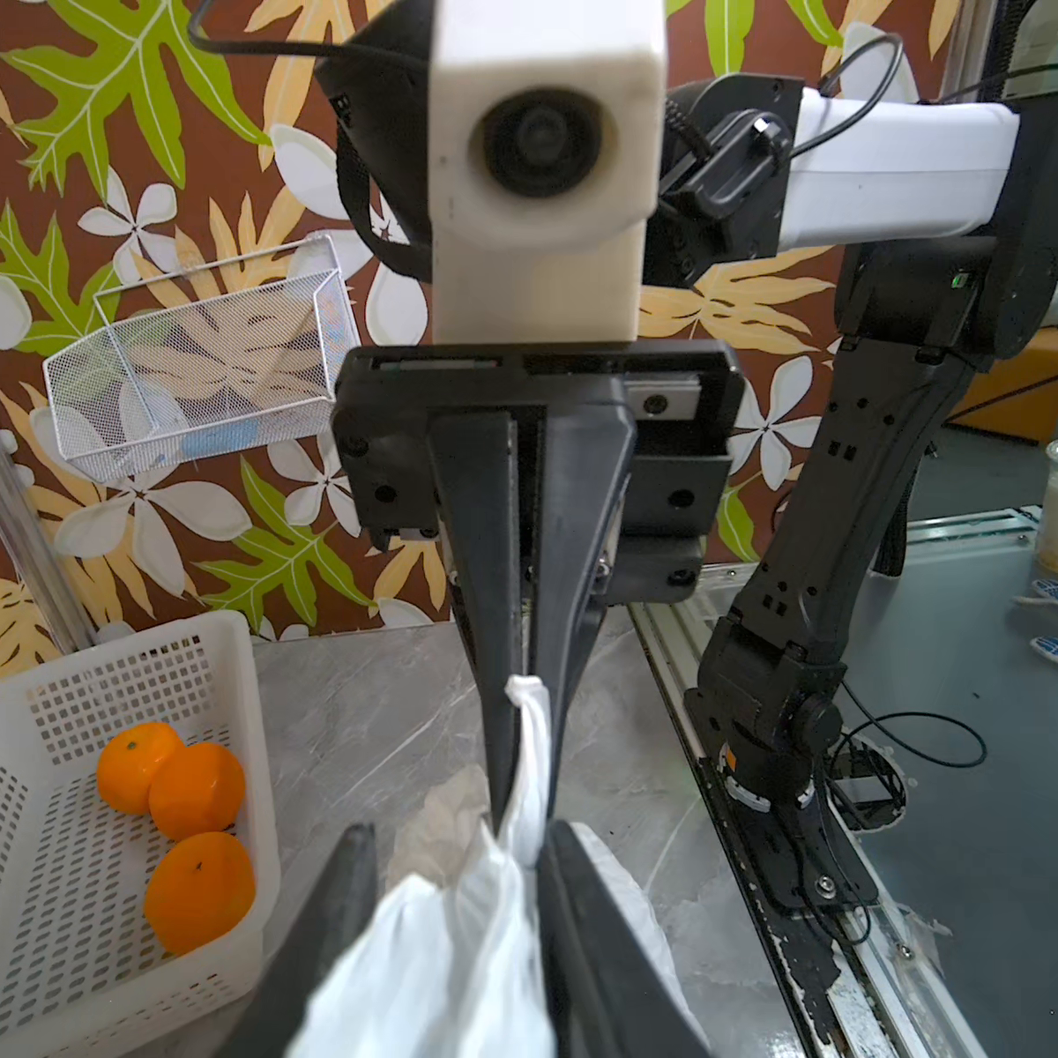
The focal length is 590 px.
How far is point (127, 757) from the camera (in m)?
0.529
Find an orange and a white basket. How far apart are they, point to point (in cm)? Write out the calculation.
Orange: at (148, 743), depth: about 53.9 cm
White basket: at (206, 376), depth: about 65.2 cm
Offset across the image: about 33.9 cm
Depth offset = 65.2 - 53.9 = 11.3 cm
Total distance = sqrt(offset across the image^2 + depth offset^2) = sqrt(33.9^2 + 11.3^2) = 35.7 cm
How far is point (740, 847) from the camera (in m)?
0.449
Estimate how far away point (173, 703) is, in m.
0.619
